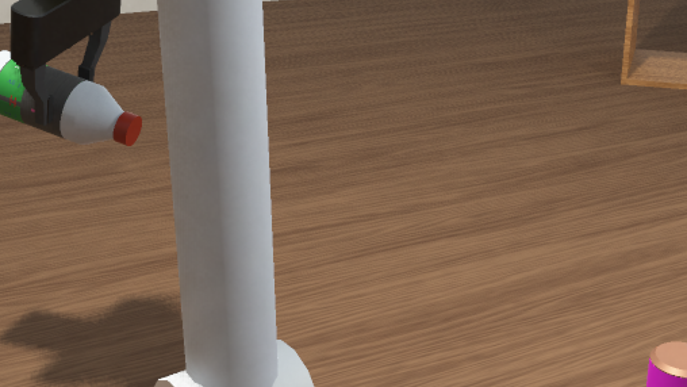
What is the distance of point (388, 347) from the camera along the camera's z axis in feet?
3.479

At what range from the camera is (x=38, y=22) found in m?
0.799

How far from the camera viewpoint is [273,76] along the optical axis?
2.144m

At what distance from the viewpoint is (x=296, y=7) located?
9.516 ft

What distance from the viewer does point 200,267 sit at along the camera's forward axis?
67.7 centimetres

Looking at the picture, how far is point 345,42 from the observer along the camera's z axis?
2.456 metres

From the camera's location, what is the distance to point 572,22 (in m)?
2.688
